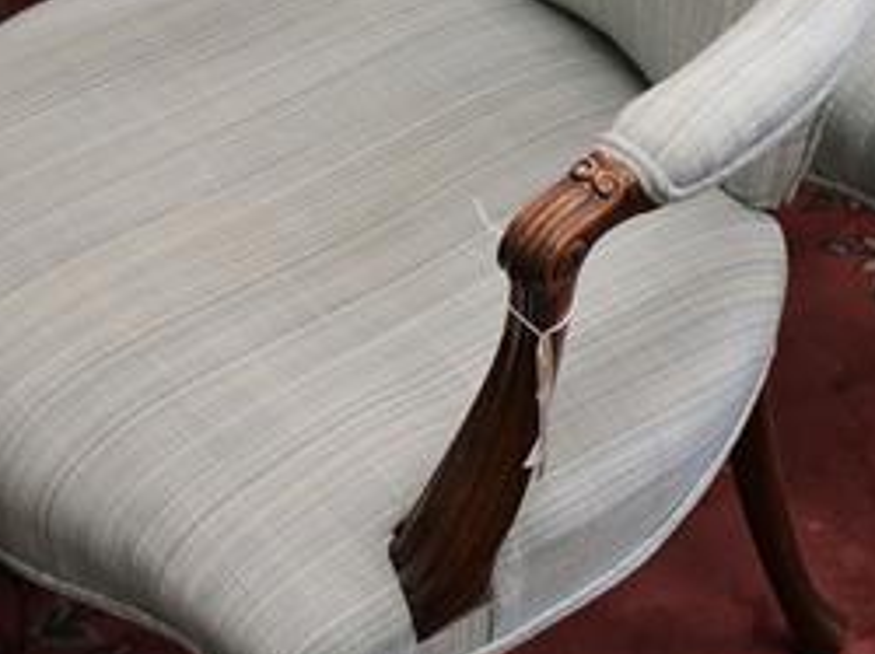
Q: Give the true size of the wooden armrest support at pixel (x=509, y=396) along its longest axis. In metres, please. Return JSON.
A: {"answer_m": 0.30}
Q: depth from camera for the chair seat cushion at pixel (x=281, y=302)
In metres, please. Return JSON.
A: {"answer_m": 1.98}
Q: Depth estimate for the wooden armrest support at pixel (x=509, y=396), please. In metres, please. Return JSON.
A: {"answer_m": 1.81}
